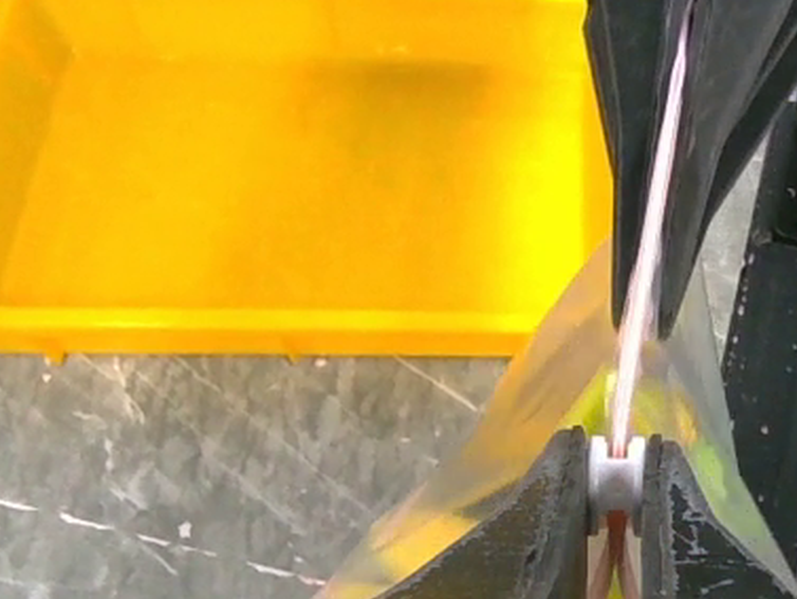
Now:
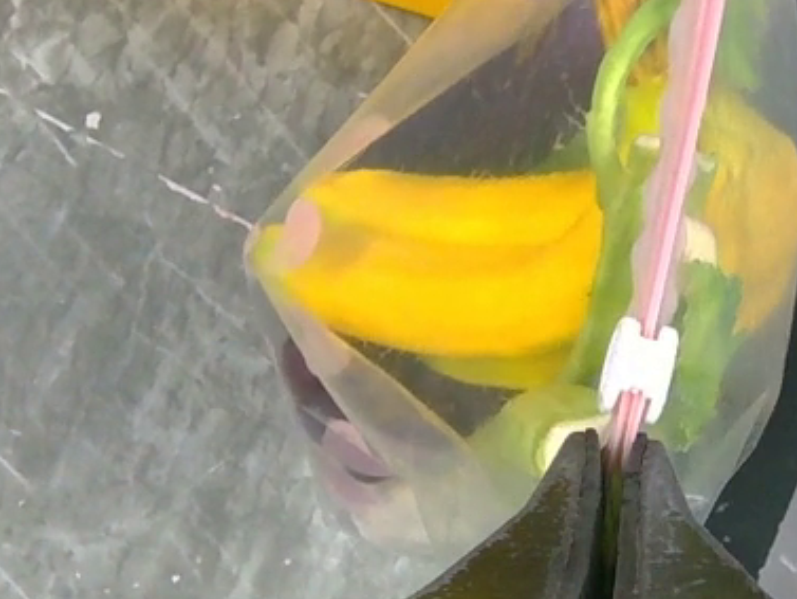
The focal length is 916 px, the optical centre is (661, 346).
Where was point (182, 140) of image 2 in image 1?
[262, 526]
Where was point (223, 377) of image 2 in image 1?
out of view
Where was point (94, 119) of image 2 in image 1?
[186, 529]
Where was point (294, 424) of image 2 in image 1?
out of view
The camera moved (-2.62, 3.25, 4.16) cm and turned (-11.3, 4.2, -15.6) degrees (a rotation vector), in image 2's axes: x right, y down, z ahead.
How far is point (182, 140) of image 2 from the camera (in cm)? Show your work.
In image 1: (262, 526)
Lens distortion: small
With the camera's turn undone = (262, 526) rotated by (11.3, -4.2, 15.6) degrees = (173, 223)
Parallax in y = 223 - 140 = 83 px
Pixels from centre = 223 - 346 = -123 px
Depth = (focal length × move down - pixels from centre × move ahead) / parallax = (916 × 3.25 - (-123) × 4.16) / 83 = (2977 - (-511.68)) / 83 = 3488.68 / 83 = 42.0 cm
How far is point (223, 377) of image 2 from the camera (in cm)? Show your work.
In image 1: out of view, so can't triangulate
Depth by eye ≈ 40.4 cm
